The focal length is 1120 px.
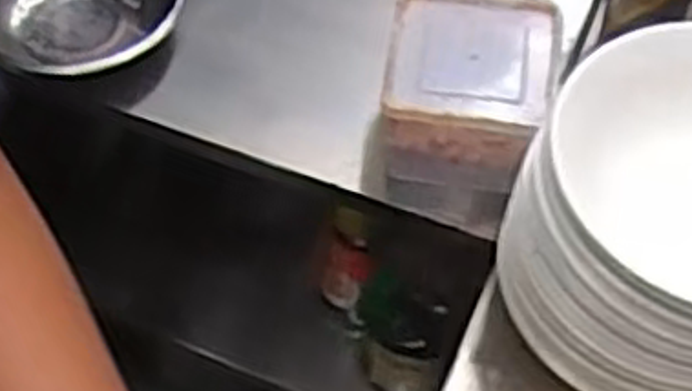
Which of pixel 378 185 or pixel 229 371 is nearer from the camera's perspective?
pixel 378 185

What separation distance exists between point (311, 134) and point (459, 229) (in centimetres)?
13.4

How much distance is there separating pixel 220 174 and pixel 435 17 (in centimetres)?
50.5

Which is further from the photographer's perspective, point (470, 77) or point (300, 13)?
point (300, 13)

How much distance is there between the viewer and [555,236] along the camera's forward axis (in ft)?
2.06

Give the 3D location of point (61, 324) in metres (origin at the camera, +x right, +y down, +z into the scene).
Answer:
(-0.103, 0.047, 0.400)

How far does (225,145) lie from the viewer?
844 millimetres

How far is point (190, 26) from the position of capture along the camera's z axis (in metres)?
0.89

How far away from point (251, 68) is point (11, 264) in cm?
47.1

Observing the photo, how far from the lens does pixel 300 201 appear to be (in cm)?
122.1

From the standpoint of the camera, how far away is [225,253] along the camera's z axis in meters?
1.25

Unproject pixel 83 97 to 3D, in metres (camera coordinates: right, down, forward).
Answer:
(-0.208, -0.077, 0.867)

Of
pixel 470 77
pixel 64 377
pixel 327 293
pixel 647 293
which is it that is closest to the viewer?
pixel 64 377

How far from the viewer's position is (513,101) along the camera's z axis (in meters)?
0.75

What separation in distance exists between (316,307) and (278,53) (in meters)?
0.39

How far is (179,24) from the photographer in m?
0.88

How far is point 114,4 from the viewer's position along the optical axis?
90.5 cm

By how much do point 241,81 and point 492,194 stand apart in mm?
207

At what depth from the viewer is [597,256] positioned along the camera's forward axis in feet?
2.01

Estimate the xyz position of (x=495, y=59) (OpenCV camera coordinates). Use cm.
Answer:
(10.2, -9.3, 77.3)

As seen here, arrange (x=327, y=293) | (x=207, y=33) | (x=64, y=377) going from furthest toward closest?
(x=327, y=293)
(x=207, y=33)
(x=64, y=377)

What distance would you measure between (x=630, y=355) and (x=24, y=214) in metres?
0.36

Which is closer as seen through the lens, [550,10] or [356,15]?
[550,10]
